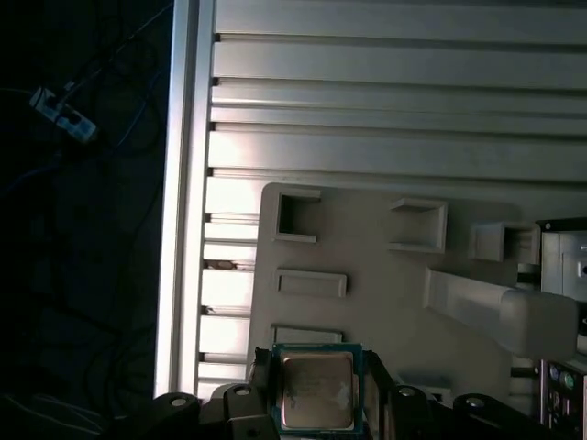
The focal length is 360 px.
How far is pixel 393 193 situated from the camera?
11.94 inches

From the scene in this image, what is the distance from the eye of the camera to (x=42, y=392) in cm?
115.5

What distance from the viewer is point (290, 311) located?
0.300 m

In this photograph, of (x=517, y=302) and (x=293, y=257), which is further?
(x=293, y=257)

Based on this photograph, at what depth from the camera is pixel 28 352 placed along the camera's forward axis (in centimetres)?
115.6

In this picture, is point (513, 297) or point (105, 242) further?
point (105, 242)

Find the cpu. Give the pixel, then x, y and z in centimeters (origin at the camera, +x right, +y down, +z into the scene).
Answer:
[315,393], at (0.9, 6.8, 14.4)

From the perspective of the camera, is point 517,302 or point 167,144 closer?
point 517,302

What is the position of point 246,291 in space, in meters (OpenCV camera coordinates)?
(-0.040, 0.056, 0.310)

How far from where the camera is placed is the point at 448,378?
298mm

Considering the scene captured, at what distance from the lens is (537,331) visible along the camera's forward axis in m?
0.160

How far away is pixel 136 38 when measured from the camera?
1175 millimetres

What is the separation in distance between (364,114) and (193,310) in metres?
0.224

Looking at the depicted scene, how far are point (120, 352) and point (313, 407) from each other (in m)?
1.198

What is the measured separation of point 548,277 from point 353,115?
209mm

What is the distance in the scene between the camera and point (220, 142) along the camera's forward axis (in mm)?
314

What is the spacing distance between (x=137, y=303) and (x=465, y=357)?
1075 mm

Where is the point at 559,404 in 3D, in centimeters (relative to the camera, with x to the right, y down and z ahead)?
(20.0, 13.6, 27.1)
